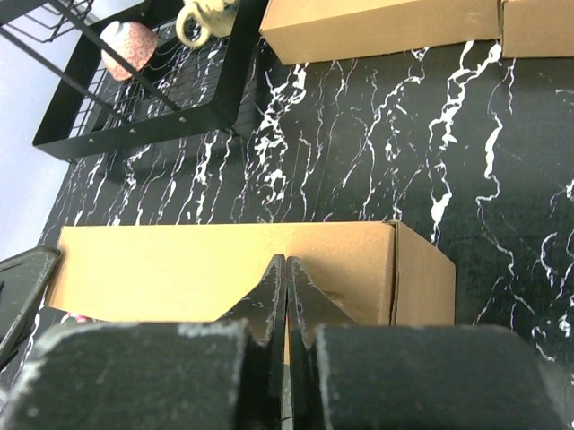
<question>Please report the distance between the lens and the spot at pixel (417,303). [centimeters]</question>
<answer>Close to 18.0 cm.</answer>
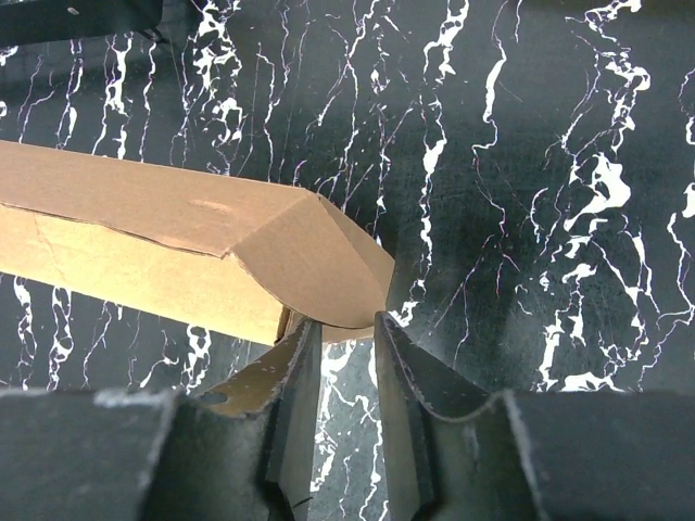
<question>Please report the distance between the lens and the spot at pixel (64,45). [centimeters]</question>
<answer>Close to 43.9 cm.</answer>
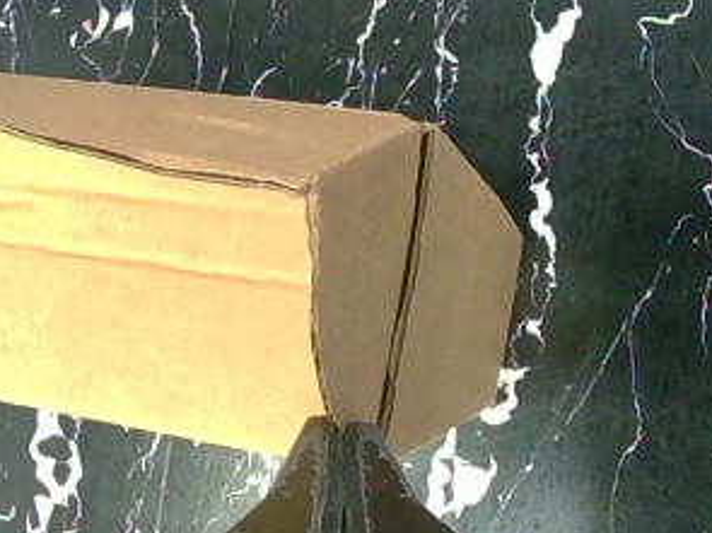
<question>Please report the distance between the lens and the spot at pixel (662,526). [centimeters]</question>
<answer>Close to 31.2 cm.</answer>
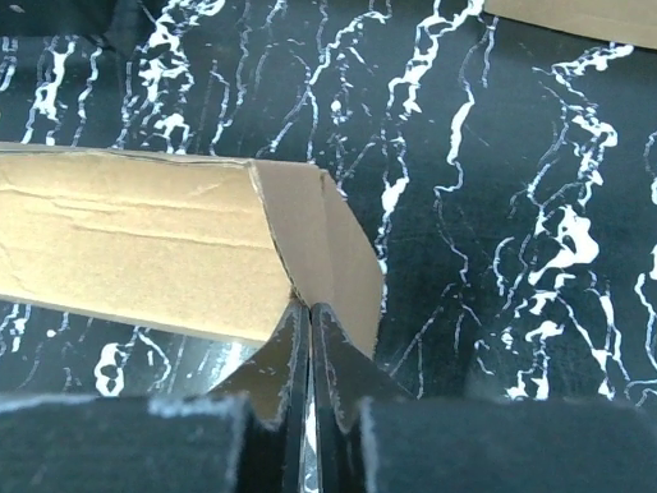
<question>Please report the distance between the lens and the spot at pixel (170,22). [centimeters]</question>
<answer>Close to 43.0 cm.</answer>
